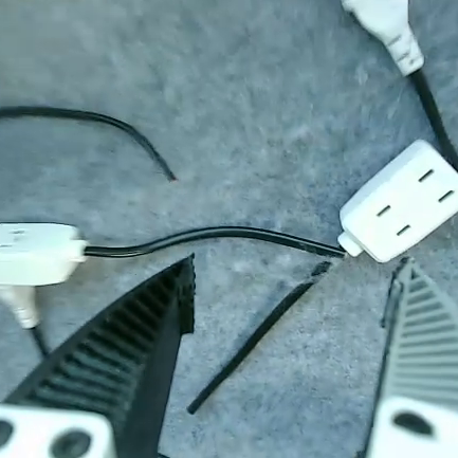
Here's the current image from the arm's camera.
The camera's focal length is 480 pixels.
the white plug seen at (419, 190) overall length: 58 millimeters
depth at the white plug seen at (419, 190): 206 millimeters
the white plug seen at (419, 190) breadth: 34 millimeters
